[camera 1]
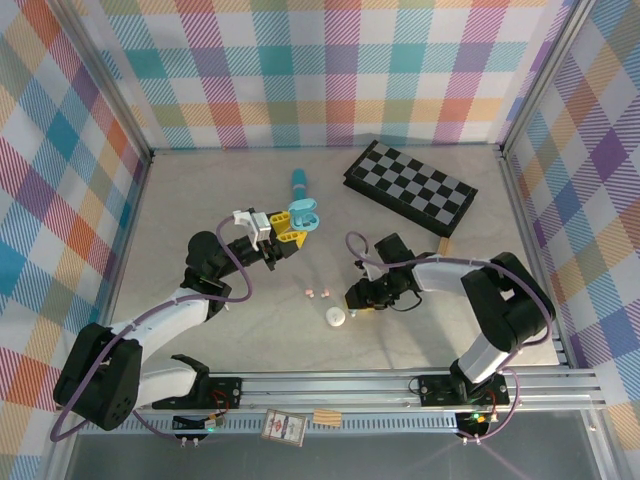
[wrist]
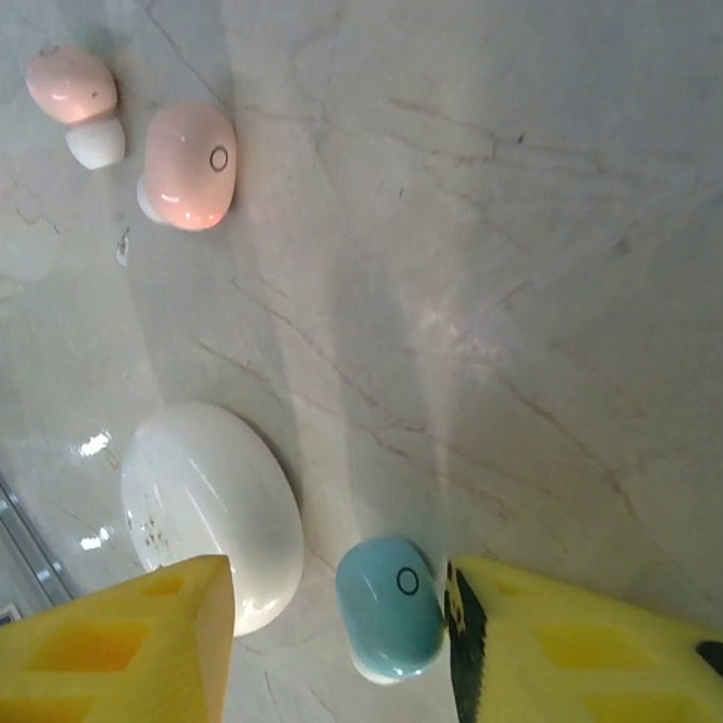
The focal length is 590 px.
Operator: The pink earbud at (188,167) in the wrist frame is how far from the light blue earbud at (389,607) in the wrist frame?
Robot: 7.8 cm
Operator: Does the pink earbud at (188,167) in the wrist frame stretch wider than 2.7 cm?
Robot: no
